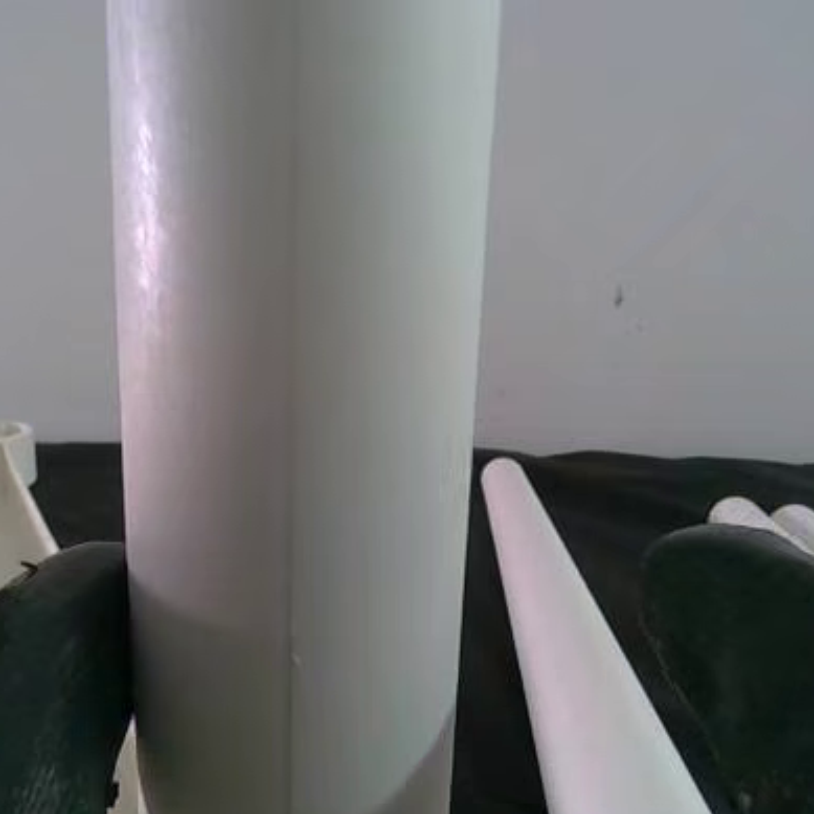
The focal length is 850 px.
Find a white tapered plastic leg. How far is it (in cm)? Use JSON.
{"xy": [300, 157], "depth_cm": 7.1}
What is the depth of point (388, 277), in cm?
7.5
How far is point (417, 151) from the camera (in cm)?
7.4
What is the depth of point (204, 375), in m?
0.07
